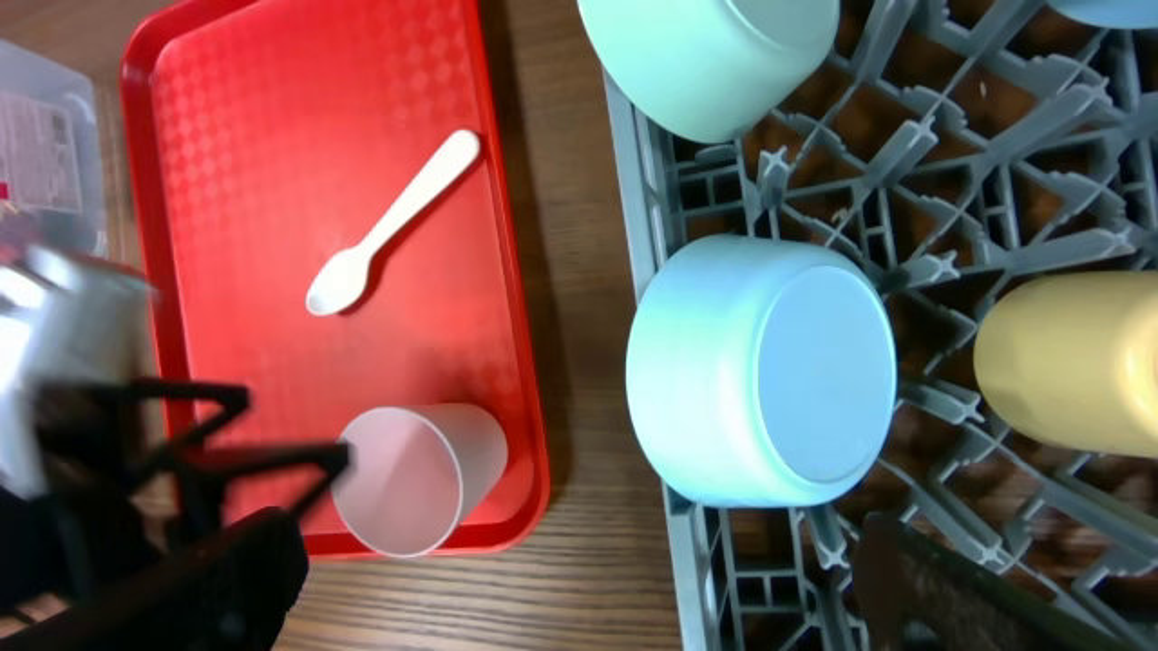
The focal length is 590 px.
What does the light blue bowl at <762, 351> measure across?
A) 24.3 cm B) 5.0 cm C) 11.1 cm D) 2.3 cm
-> C)
Next, the distance between the red tray at <295, 98> and the light blue bowl at <762, 351>.
A) 61.0 cm B) 37.3 cm C) 22.8 cm D) 99.8 cm
-> B)
Which has the larger distance to the camera, the light blue bowl at <762, 351> or the red tray?
A) the red tray B) the light blue bowl
-> A)
